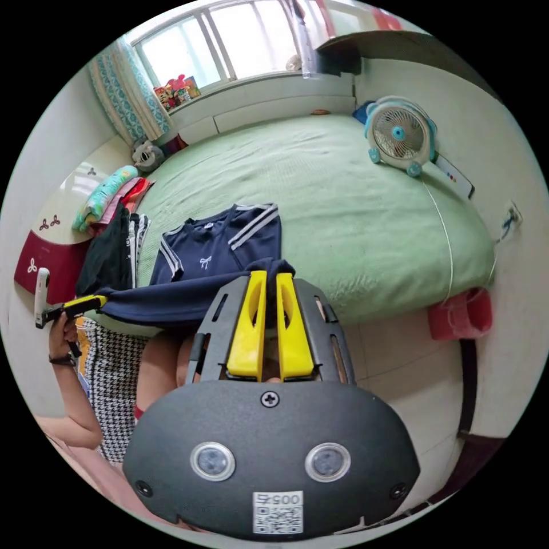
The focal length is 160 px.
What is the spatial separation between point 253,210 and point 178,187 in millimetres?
630

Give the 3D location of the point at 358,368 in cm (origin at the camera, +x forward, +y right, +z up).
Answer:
(66.9, 41.9, -44.7)

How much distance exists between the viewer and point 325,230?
0.40 meters

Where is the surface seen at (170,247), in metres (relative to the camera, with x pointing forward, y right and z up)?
(0.492, -0.375, 0.112)

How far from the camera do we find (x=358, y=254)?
1.184 feet

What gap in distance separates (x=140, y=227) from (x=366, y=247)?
884 mm

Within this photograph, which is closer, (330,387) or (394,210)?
(330,387)

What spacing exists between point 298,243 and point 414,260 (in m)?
0.32

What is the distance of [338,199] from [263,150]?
603 mm

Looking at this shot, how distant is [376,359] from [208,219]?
0.99 metres

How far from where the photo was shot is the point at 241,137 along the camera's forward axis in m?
0.96

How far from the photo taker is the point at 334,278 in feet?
1.15

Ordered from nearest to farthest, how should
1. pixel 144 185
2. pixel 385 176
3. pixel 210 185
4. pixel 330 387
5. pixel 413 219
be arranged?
pixel 330 387 → pixel 413 219 → pixel 385 176 → pixel 210 185 → pixel 144 185

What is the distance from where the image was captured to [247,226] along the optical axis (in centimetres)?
44.0

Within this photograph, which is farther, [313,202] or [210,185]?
[210,185]

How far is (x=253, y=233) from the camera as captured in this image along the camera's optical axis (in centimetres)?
42.7

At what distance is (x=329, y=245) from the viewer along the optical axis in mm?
383

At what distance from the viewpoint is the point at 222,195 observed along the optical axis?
1.872 feet

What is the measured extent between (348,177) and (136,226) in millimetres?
896

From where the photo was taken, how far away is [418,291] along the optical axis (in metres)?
0.32

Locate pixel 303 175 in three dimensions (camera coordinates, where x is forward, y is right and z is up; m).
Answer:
(0.515, 0.105, 0.379)

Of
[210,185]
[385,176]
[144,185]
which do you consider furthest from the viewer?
[144,185]
